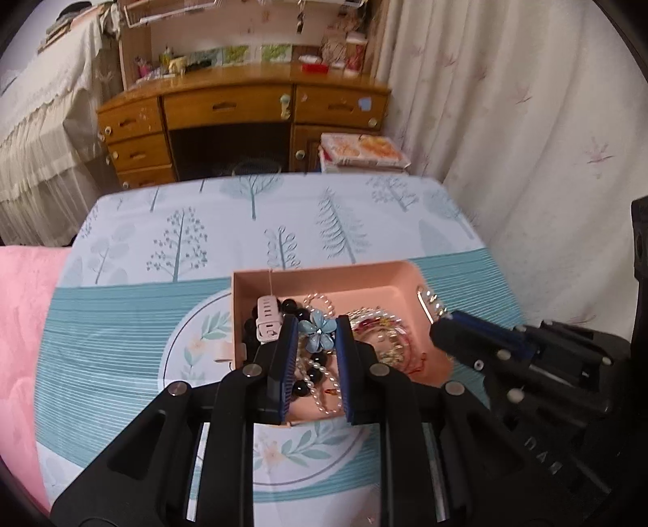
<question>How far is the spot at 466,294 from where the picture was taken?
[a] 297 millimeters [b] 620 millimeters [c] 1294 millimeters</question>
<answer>a</answer>
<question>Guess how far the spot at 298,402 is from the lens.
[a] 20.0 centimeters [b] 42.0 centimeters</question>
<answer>a</answer>
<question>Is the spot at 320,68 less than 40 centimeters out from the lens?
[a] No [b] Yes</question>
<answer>a</answer>
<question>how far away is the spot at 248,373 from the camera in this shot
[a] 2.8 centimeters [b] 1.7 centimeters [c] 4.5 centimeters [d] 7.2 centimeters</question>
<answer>d</answer>
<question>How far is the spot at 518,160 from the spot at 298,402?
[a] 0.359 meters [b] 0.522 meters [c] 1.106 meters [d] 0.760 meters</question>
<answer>b</answer>
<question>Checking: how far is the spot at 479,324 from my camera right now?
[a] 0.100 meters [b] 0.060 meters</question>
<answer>a</answer>
